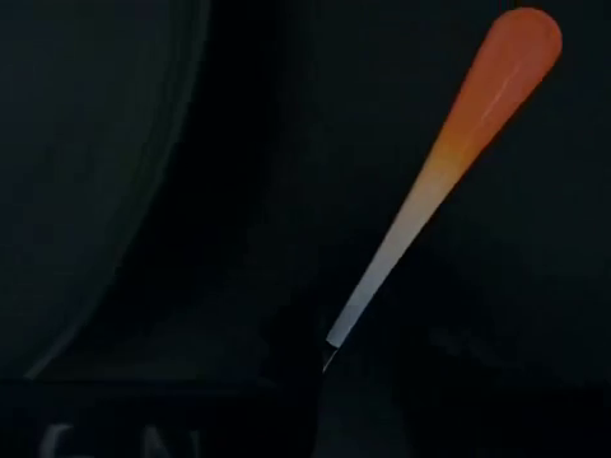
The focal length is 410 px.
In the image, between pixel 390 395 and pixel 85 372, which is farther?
pixel 85 372

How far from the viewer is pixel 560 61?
0.09 metres

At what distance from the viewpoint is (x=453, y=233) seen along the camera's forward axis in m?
0.10

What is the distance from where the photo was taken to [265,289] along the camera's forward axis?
0.350 feet

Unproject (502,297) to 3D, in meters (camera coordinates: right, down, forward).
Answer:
(0.046, 0.016, 0.094)

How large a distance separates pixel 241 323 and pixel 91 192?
0.06 meters

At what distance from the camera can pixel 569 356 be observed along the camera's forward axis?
91 mm

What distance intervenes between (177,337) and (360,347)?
0.05 m

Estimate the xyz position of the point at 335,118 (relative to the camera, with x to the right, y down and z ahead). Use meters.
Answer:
(0.008, -0.027, 0.103)

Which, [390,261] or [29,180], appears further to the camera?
[29,180]

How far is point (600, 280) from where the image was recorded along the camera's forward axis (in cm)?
8.9

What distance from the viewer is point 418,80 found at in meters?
0.10

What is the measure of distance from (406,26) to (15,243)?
0.408ft

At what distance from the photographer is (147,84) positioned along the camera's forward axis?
0.11 meters

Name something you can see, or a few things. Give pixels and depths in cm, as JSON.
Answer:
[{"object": "fork", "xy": [446, 166], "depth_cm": 9.6}]

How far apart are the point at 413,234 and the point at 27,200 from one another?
0.11 metres

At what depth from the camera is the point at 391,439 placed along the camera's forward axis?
0.10m

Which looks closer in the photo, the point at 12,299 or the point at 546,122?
the point at 546,122
